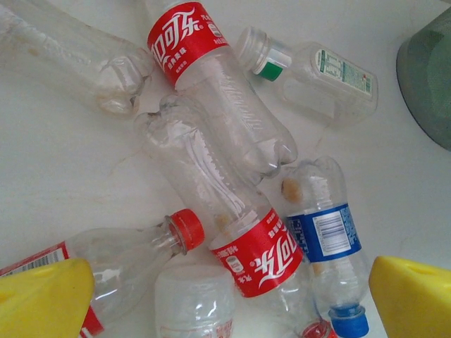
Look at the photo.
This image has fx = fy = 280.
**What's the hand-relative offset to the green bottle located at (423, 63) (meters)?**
0.277 m right / 0.039 m up / 0.349 m forward.

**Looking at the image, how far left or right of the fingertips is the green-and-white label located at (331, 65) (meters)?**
0.104 m right.

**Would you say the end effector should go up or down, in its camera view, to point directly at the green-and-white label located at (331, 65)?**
Up.

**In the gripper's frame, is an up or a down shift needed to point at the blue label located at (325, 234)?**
Down.

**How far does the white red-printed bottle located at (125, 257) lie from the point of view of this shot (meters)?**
~0.180 m.

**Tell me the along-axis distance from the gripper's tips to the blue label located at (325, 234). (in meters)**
~0.116 m.

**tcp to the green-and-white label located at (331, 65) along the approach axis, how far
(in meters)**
~0.229 m.

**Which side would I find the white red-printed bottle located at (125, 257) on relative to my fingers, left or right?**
Left.

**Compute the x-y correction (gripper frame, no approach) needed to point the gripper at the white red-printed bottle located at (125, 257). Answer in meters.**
0.067 m left / 0.058 m down.

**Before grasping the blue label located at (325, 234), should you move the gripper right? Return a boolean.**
True

